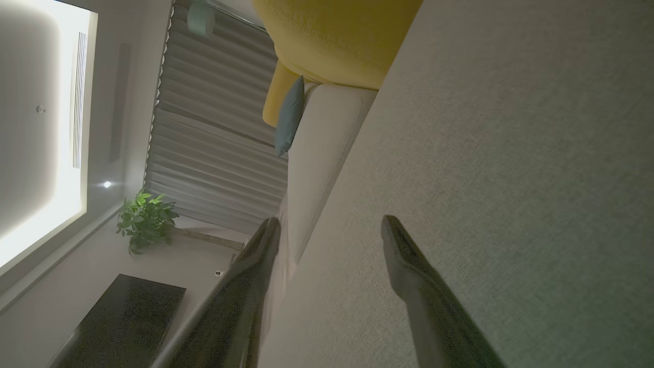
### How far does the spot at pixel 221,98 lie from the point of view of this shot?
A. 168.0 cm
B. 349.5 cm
B. 349.5 cm

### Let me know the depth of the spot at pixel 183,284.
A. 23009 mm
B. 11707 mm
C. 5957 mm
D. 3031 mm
D. 3031 mm

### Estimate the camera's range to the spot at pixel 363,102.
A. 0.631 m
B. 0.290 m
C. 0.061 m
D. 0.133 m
A. 0.631 m

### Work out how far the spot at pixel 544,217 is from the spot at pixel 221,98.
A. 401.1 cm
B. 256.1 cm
A. 401.1 cm

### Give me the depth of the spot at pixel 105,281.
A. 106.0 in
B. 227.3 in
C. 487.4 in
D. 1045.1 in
A. 106.0 in

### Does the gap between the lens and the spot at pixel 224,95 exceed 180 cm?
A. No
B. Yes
B. Yes

